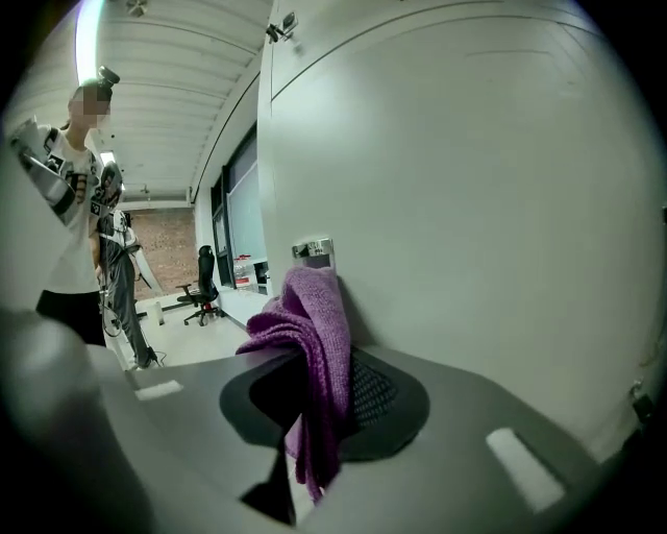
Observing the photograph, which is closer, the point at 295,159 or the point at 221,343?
the point at 295,159

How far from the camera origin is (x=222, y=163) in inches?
86.99

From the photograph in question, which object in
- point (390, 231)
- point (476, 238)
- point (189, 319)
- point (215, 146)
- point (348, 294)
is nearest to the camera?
point (476, 238)

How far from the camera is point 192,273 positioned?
331.5cm

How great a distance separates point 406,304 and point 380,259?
0.104ft

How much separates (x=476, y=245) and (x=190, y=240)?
194.72 inches

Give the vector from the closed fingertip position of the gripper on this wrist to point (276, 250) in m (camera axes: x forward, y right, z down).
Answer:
(0.048, -0.050, -0.068)

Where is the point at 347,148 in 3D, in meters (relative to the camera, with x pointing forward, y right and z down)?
(0.092, 0.010, -0.079)

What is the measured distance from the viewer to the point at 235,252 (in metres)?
2.460

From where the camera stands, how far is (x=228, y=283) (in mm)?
2880

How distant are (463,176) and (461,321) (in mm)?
77

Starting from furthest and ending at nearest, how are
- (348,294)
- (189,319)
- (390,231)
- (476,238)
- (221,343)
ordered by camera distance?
(189,319) → (221,343) → (348,294) → (390,231) → (476,238)

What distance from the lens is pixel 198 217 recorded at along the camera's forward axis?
9.261 feet

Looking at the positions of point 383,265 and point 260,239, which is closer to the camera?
point 383,265

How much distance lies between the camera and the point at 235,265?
5.908 ft

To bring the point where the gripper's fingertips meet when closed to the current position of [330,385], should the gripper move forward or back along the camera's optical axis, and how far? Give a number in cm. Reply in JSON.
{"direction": "back", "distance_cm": 2.6}

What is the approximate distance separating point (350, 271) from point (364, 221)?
0.035 meters

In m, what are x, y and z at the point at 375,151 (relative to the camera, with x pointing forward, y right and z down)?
(0.082, 0.026, -0.069)

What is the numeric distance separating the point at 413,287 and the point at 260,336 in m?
0.102

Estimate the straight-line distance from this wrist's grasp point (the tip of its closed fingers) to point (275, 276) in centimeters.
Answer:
8.9

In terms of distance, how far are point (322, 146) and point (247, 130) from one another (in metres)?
2.687

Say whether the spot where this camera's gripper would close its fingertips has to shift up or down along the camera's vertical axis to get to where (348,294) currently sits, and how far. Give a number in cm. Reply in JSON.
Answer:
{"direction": "up", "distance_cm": 3.2}

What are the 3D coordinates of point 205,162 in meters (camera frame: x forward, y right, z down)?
(2.082, -2.291, -1.862)

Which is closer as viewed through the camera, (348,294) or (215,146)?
(348,294)

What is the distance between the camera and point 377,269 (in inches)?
3.79

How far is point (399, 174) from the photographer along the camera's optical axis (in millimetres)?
78

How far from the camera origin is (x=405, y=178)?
0.077 m
